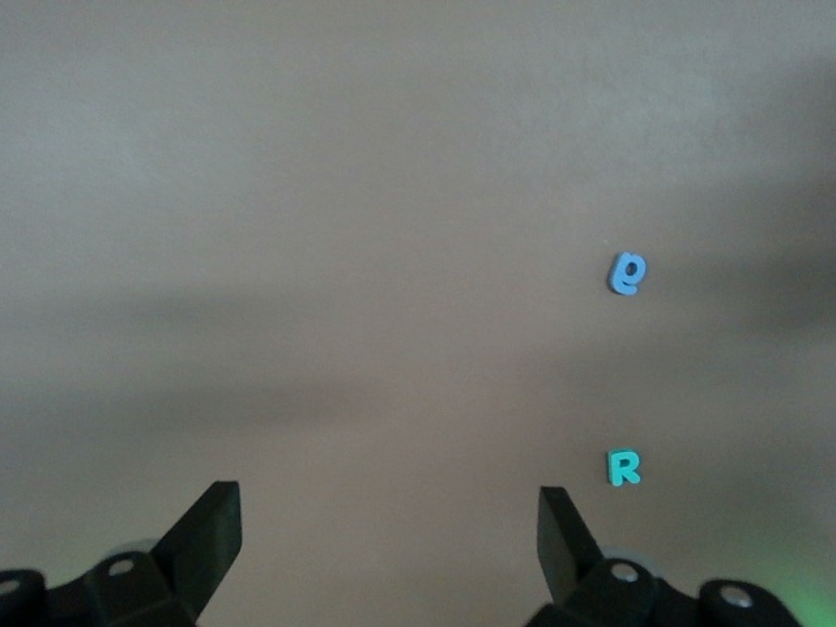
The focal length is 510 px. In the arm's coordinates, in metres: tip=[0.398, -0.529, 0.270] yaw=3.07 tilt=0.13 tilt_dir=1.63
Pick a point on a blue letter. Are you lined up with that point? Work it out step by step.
Blue letter: pixel (628, 271)
Spot straight below the gripper: (403, 324)
Offset right in the image ≈ 0.187 m
Offset up in the image ≈ 0.040 m
Image right, in the arm's axes = (cos(yaw), sin(yaw)) = (cos(3.07), sin(3.07)) = (-0.997, 0.072)
Image up, in the arm's axes = (-sin(yaw), cos(yaw)) = (-0.072, -0.997)
Move = offset right × image right + offset up × image up = 0.187 × (-0.997, 0.072) + 0.040 × (-0.072, -0.997) = (-0.189, -0.026) m
Target = tip + move = (0.398, -0.529) + (-0.189, -0.026) = (0.209, -0.555) m
Length of the move = √((-0.189)² + (-0.026)²) = 0.191 m
Lined up (within 0.02 m)? 0.191 ≥ 0.02, so no
